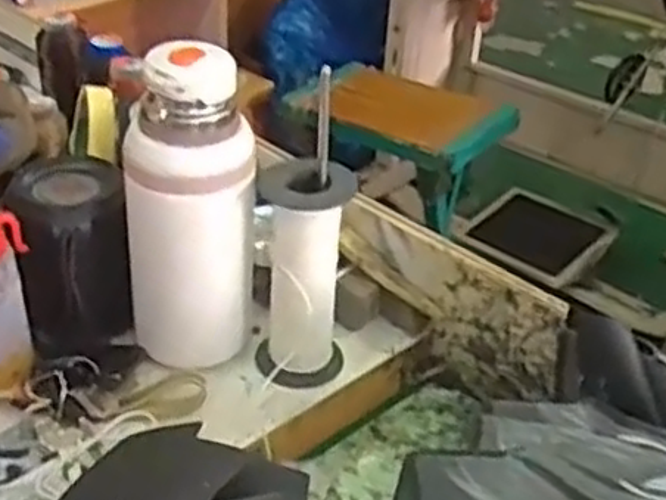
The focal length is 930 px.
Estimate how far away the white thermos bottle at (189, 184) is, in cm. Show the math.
Edges: (189, 39), (189, 369)
Actual size ≈ 21.0 cm
Size in pixels = 369 - 39 = 330 px
Depth = focal length · actual size / size in pixels = 930 · 21.0 / 330 = 59.2 cm
